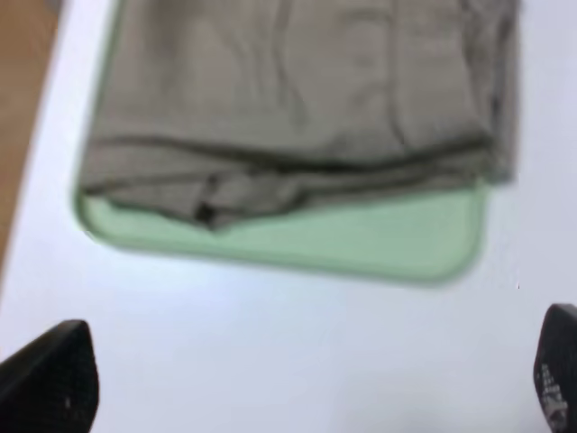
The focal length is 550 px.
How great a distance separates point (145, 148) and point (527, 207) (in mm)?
242

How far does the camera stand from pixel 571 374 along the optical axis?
0.317ft

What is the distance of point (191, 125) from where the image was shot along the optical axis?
1.063 ft

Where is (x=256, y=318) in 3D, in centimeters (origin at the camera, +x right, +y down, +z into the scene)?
(-2.0, 6.8, 35.4)

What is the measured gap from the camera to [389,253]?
13.82 inches

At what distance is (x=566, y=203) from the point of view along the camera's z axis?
1.149 feet

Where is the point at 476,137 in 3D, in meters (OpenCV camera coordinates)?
(0.123, -0.050, 0.358)

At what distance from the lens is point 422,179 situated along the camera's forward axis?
0.35 m

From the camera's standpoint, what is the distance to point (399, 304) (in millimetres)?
348

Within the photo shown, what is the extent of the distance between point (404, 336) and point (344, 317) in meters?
0.04

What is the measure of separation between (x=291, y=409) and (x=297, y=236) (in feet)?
0.35

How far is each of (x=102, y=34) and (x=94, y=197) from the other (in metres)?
0.12

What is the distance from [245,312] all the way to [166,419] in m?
0.08

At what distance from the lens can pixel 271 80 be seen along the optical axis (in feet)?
1.11

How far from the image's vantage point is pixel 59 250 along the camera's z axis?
14.59 inches

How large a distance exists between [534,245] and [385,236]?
0.09 metres

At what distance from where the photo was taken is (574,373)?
0.313 feet

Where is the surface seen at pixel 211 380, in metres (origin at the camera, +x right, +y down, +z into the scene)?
(-0.048, 0.105, 0.350)
